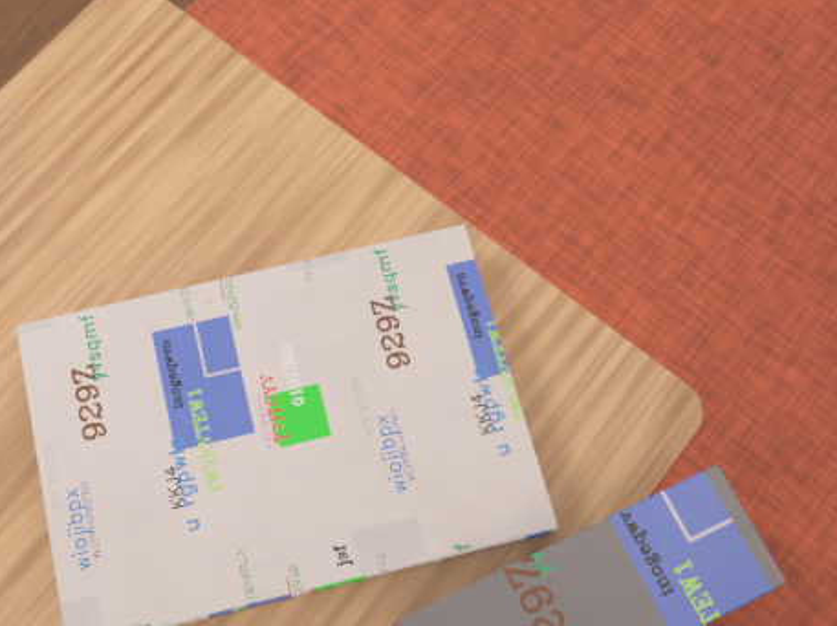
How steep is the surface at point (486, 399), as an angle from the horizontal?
0 degrees
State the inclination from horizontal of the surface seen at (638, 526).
0 degrees
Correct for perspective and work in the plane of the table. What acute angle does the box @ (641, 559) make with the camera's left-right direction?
27 degrees
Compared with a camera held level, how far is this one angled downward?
71 degrees
